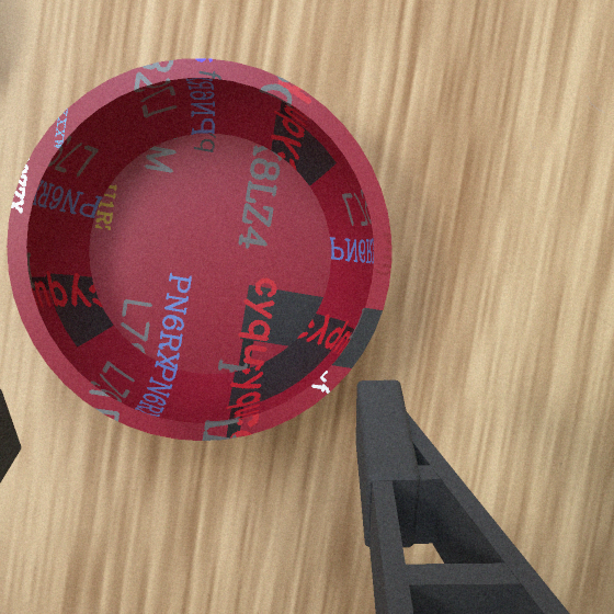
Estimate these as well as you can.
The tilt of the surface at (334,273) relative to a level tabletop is 52 deg.
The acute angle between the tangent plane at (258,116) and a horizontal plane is 67 deg.
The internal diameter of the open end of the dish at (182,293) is 81 millimetres.
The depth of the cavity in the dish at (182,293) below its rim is 23 millimetres.
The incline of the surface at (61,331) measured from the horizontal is 82 deg.
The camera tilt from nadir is 6 deg.
